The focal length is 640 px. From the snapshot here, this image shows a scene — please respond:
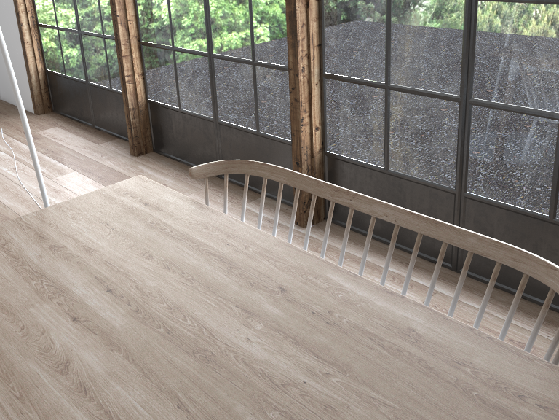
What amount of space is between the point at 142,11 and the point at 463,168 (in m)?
2.58

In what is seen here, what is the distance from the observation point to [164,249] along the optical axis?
6.16 ft

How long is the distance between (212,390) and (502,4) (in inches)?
76.0

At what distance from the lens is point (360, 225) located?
138 inches

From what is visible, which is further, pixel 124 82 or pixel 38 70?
pixel 38 70

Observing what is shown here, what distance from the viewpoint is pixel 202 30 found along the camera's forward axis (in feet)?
12.9

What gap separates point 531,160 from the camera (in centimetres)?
265

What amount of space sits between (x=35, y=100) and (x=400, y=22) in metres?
4.17

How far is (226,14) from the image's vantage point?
3712 mm

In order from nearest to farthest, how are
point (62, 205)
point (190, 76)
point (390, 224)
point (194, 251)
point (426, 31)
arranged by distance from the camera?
point (194, 251) → point (62, 205) → point (426, 31) → point (390, 224) → point (190, 76)

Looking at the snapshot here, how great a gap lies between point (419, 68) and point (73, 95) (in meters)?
3.69

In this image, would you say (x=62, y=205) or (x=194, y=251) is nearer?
(x=194, y=251)

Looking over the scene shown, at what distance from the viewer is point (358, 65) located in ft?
10.3

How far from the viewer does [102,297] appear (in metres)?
1.66

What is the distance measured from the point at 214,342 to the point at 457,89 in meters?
1.79

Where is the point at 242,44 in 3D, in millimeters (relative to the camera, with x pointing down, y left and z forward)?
(-965, 220, 3700)

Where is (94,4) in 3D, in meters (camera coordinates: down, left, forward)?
(-1.59, 1.43, 4.80)

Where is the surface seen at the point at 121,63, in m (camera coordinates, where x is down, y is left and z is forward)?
(-1.05, 1.13, 4.49)

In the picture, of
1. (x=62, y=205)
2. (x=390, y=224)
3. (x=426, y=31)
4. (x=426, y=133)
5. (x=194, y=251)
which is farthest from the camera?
(x=390, y=224)

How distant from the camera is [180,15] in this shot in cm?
404

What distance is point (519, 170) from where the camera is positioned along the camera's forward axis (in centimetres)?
271

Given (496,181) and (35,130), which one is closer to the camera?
(496,181)

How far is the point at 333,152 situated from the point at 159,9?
168cm
